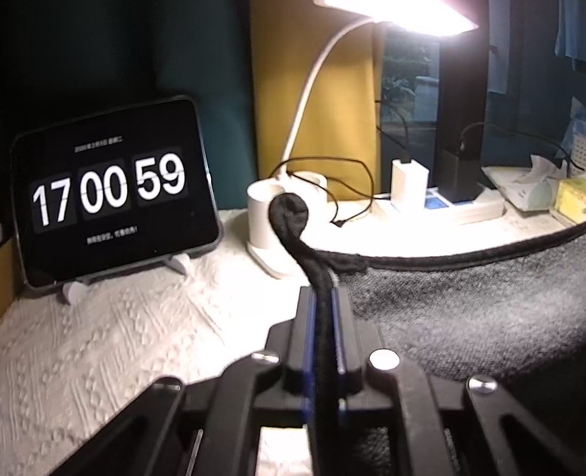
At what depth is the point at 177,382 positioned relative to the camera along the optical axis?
2.90 inches

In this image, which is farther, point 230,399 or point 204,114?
point 204,114

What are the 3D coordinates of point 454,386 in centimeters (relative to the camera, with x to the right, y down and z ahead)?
(4.1, 3.9, 6.9)

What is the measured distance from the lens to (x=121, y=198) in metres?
0.305

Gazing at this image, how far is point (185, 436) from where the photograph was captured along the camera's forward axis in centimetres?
6.5

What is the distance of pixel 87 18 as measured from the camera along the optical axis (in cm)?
24.5

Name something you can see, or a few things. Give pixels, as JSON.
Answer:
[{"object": "lamp", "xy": [260, 220]}]

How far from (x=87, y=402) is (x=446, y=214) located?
0.418m

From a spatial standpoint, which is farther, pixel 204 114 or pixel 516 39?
pixel 516 39

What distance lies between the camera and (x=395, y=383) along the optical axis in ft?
0.228

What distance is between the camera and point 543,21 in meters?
1.160

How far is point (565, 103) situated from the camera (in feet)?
4.151

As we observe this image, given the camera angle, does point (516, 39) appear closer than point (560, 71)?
No

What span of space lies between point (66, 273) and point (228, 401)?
315mm

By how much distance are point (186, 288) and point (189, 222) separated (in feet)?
0.248

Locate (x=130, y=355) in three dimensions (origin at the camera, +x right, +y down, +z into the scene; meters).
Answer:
(-0.134, 0.096, 0.224)

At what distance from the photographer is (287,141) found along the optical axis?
31.9cm

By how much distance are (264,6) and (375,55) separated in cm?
13.5
